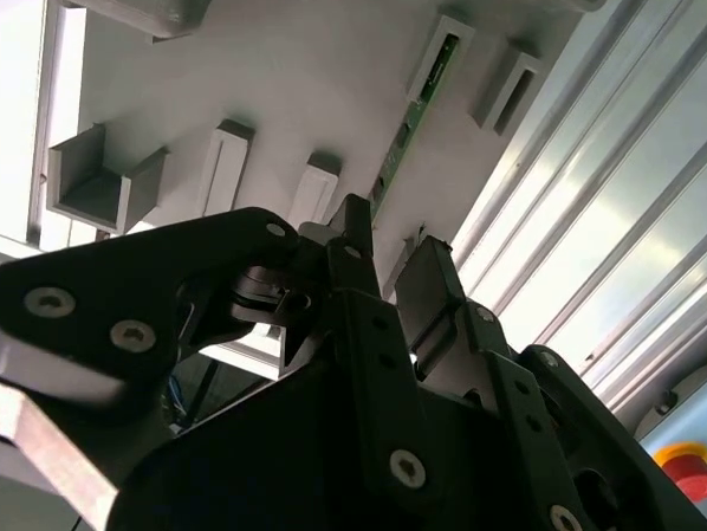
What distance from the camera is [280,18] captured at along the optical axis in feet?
0.682

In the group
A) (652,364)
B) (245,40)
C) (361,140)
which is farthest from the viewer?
(652,364)

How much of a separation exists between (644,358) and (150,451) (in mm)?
328

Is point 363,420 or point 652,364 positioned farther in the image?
point 652,364

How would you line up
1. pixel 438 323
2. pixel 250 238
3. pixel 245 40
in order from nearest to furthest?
pixel 250 238 < pixel 438 323 < pixel 245 40

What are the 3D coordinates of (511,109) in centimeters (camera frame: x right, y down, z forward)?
(7.0, -6.9, 20.5)

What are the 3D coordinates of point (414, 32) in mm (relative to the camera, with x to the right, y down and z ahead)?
(27, -104, 208)

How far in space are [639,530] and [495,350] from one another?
43mm

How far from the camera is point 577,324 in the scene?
0.969ft

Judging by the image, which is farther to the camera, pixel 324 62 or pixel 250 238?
pixel 324 62

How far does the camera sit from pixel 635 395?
1.056ft

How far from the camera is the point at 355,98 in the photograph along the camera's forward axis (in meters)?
0.224

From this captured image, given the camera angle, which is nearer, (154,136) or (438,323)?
(438,323)

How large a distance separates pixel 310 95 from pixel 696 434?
0.992ft

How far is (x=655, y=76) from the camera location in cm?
21.7

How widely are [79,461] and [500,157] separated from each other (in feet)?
0.725

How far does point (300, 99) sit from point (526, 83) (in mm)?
103

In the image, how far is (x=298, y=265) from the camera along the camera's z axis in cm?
11.4

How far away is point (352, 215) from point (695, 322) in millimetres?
265

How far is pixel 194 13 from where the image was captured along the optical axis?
3.63 inches

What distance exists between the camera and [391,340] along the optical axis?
0.089 metres

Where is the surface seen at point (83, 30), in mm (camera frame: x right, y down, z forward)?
(-129, -113, 223)

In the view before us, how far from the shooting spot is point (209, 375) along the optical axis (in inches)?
50.80
